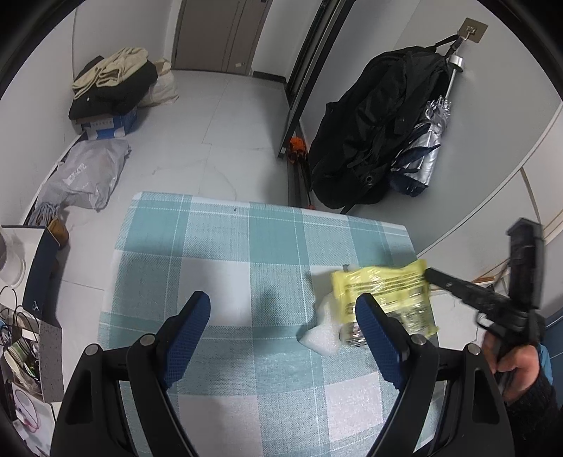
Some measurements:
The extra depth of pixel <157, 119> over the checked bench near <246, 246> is 72.1 cm.
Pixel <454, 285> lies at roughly 17.3 cm from the camera.
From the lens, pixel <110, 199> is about 63.6 cm away.
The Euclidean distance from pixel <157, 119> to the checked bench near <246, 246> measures 121.0 cm.
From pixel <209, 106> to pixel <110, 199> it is 91.3 cm.
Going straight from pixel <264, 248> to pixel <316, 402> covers 18.0 cm.
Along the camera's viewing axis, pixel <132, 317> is 16.1 cm out.
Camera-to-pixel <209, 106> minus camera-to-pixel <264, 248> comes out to 92.3 cm.
